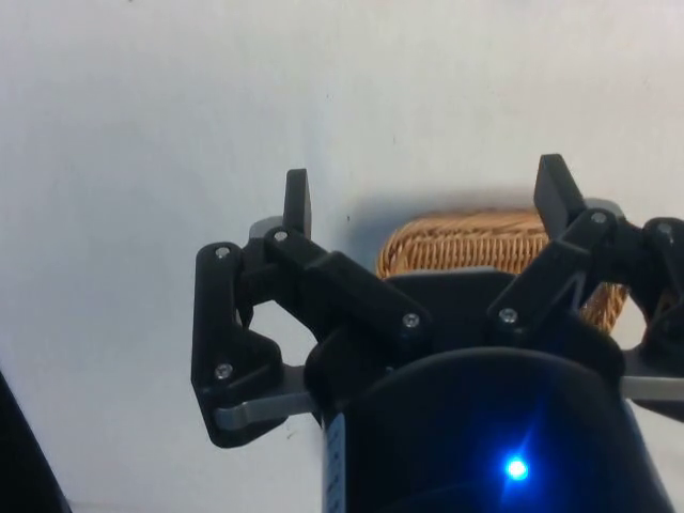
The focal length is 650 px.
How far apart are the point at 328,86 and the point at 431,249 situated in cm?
14.9

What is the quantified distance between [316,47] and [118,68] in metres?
0.123

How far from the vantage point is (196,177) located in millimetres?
452

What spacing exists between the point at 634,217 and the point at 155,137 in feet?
1.208

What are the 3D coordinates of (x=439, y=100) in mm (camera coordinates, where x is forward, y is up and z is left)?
(441, 113, -65)

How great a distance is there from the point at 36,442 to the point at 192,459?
5.43 inches

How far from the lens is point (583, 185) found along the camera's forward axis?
49.6 cm

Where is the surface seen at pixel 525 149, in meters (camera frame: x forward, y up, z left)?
(0.471, 0.086, -0.131)

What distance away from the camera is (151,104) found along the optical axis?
1.371 ft

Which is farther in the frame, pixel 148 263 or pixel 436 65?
pixel 148 263

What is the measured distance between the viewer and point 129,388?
1.836ft

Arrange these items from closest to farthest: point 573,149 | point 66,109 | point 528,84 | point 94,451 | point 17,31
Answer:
point 17,31 → point 66,109 → point 528,84 → point 573,149 → point 94,451

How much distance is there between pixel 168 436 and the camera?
0.601 metres

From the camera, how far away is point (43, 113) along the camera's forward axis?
0.414m

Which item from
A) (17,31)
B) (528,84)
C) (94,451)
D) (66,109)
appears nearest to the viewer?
(17,31)

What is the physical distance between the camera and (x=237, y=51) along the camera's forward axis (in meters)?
0.406

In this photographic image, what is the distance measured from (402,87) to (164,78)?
0.153 metres

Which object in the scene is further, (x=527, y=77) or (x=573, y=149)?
(x=573, y=149)

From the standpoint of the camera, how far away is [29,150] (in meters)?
0.426

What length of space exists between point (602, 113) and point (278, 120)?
228 mm

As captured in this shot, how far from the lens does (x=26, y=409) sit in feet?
1.833

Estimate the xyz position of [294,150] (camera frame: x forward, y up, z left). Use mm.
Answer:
(449, 81, 34)

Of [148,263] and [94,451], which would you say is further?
[94,451]
